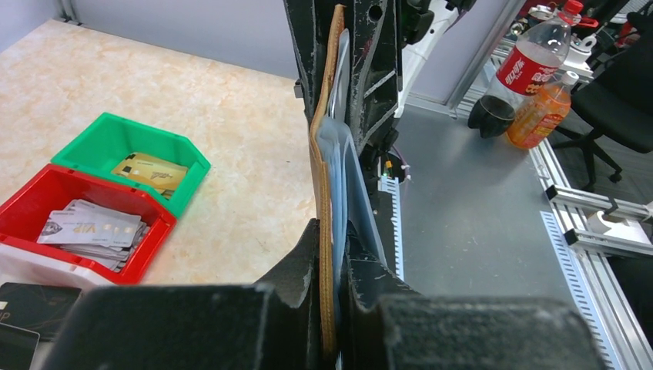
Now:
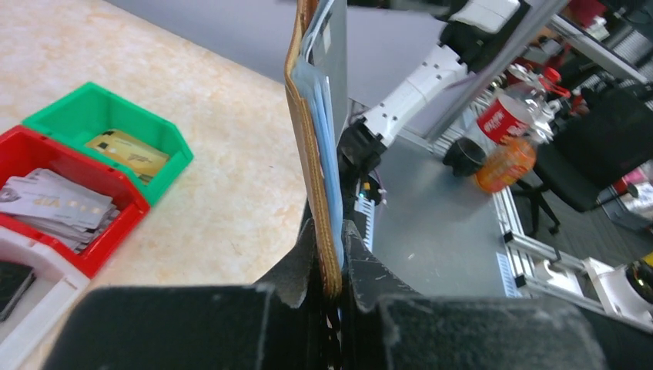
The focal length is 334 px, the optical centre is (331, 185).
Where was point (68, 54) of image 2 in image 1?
[86, 91]
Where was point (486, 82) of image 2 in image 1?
[502, 31]
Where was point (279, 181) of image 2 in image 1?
[298, 174]
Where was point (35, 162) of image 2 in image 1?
[69, 194]
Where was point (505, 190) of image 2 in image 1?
[543, 143]
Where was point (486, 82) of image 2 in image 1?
[502, 30]
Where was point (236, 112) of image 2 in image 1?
[248, 115]
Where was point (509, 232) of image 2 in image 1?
[552, 187]
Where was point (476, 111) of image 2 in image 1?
[499, 65]
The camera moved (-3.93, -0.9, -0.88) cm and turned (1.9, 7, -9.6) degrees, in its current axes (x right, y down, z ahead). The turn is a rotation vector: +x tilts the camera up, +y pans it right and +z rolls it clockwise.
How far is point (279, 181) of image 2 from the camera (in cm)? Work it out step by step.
Same point in image 1: (298, 174)
Lens distortion: small
Without the rotation = (298, 174) rotated by (-1.9, -7, 9.6) degrees = (258, 176)
Shift in x = 258 - 279 = -21 px
Pixels from centre = 258 - 331 = -73 px
Depth = (focal length · move right - pixels from centre · move ahead) / shift = (334 · (-3.93) - (-73) · (-0.88)) / (-21) = (-1312.62 - 64.24) / (-21) = -1376.86 / (-21) = 65.6 cm
